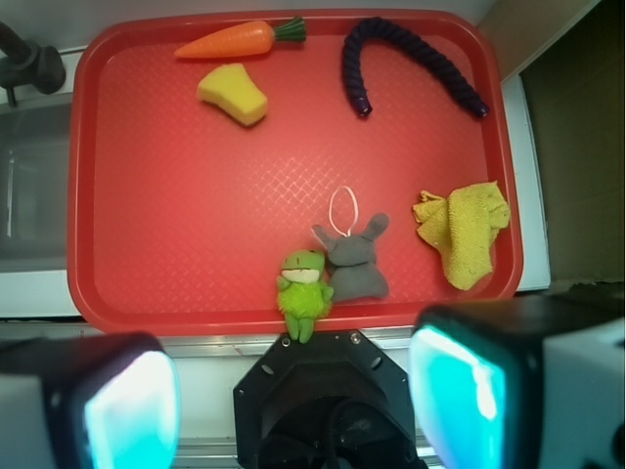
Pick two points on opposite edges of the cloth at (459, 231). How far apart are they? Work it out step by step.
Real size ≈ 7.9 cm
Opposite edges: (433, 248), (506, 202)
Size in pixels = √((506 - 433)² + (248 - 202)²) = 86 px
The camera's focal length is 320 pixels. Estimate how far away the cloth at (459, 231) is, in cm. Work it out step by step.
Distance = focal length × real size / size in pixels = 320 × 7.9 / 86 = 29.4 cm
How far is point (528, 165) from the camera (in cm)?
32.1
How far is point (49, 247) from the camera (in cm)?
30.6
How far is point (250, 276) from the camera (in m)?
0.299
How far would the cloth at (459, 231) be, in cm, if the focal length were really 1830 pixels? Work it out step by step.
Distance = focal length × real size / size in pixels = 1830 × 7.9 / 86 = 168.1 cm
